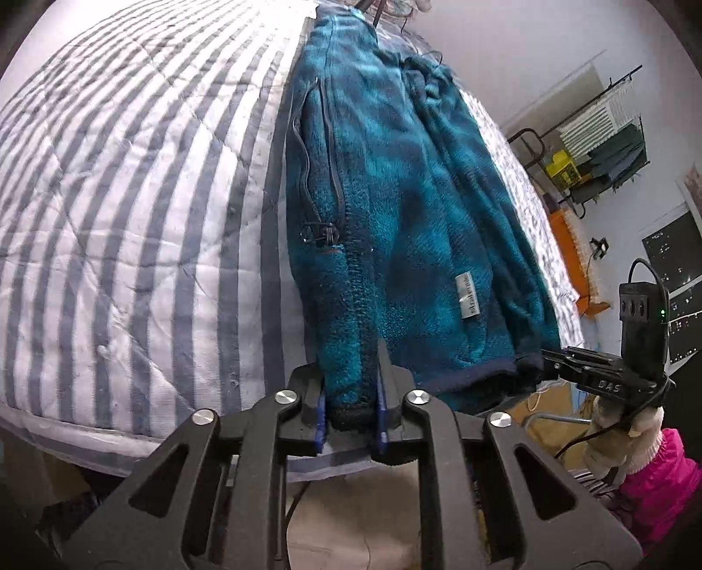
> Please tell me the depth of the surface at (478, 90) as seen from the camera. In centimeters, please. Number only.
165.6
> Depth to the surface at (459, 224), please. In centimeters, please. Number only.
21.0
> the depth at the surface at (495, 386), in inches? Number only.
6.2
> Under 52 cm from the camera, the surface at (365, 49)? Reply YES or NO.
YES
